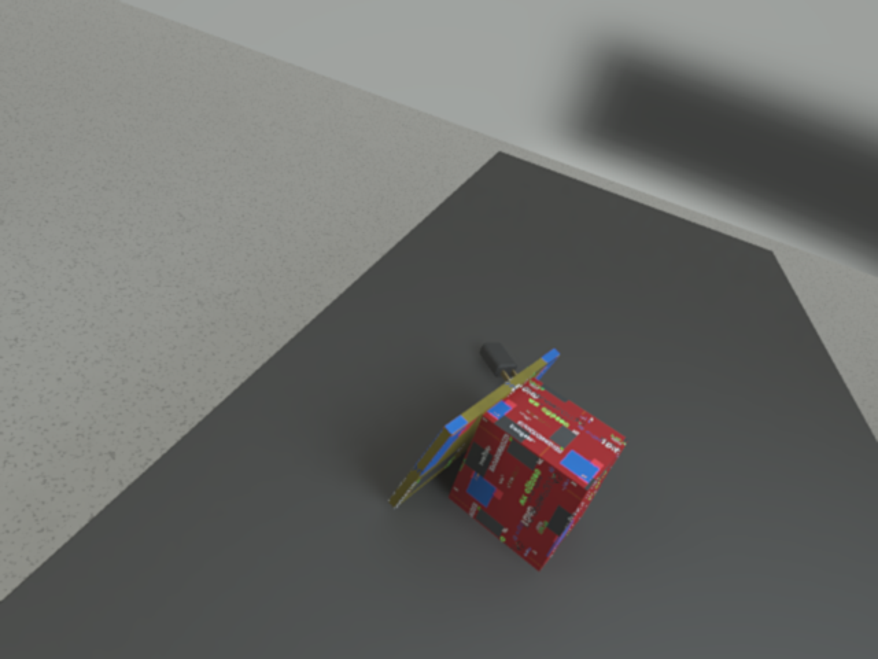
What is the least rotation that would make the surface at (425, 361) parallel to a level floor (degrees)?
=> 0
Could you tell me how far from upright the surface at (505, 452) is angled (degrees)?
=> 0
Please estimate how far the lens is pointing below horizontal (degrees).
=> 32
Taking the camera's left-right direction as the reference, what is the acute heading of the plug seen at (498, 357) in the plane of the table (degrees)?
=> 67
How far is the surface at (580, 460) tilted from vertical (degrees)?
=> 90
